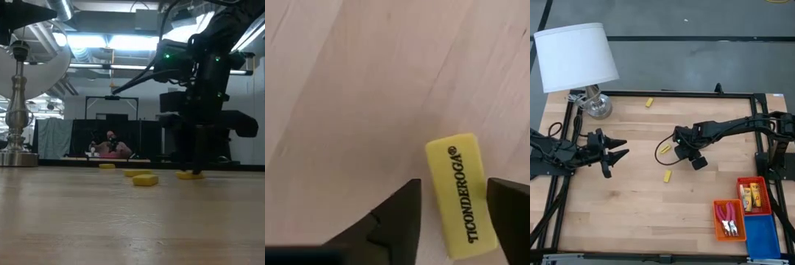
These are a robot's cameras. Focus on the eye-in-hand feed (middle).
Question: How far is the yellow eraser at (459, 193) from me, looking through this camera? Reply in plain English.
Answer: The camera's distance to the yellow eraser at (459, 193) comes out to 10.7 cm.

